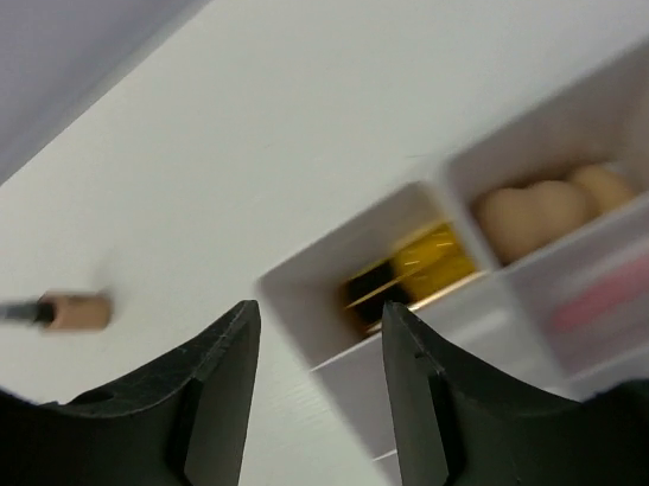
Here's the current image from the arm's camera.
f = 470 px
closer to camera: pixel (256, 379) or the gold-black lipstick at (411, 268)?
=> the gold-black lipstick at (411, 268)
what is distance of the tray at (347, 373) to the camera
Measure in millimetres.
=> roughly 229 mm
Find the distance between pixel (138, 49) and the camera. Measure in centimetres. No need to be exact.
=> roughly 47 cm
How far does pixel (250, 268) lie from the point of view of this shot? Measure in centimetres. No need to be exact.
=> roughly 38 cm
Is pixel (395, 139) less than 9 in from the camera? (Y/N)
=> N
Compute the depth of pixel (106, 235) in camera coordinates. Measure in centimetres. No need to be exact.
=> roughly 45 cm
